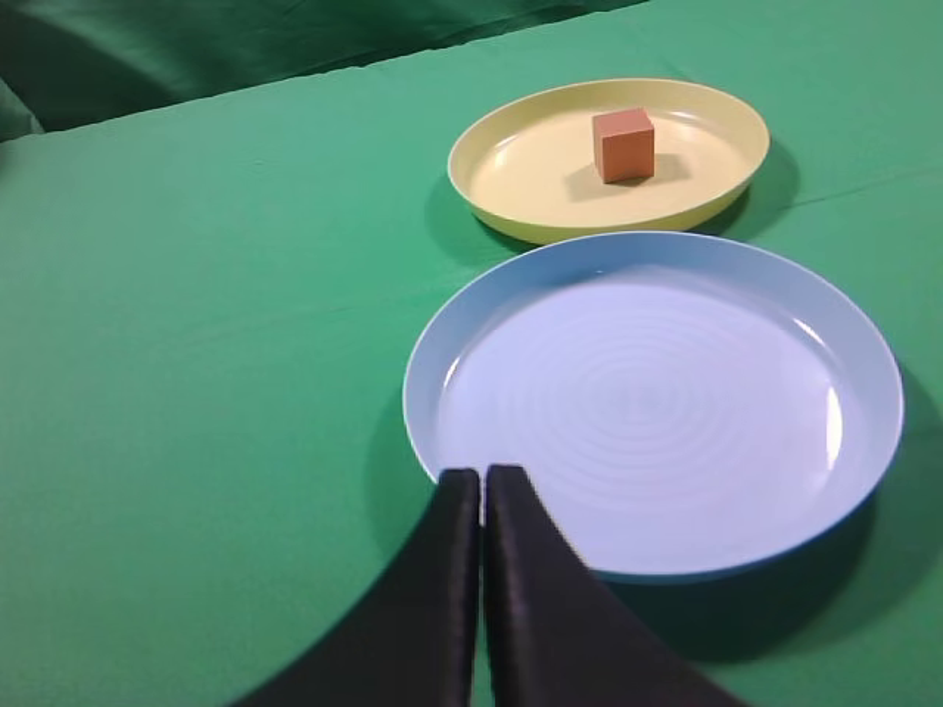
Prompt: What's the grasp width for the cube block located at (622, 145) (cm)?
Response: Approximately 3.6 cm.

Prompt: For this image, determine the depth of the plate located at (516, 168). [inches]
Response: Approximately 19.5 in.

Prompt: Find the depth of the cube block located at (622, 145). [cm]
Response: Approximately 45.1 cm.

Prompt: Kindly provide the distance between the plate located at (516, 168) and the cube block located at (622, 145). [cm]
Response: Approximately 7.7 cm.

